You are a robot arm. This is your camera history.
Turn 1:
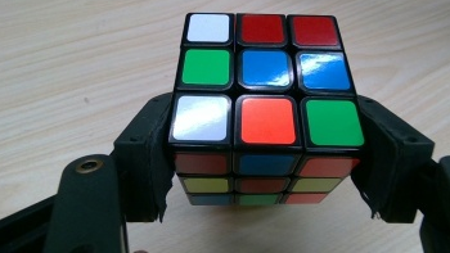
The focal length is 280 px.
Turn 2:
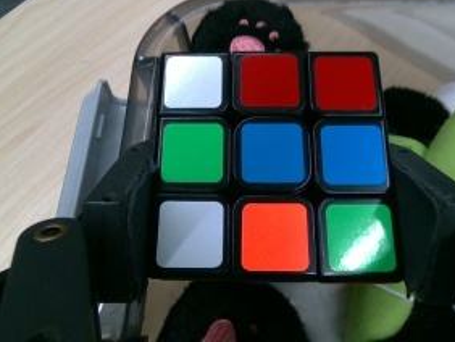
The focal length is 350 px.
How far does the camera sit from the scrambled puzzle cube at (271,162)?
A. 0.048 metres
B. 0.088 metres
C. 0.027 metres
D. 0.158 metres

B

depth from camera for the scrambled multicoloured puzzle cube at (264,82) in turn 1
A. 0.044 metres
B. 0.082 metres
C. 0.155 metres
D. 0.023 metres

B

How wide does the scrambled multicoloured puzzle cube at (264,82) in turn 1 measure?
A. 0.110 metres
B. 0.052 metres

B

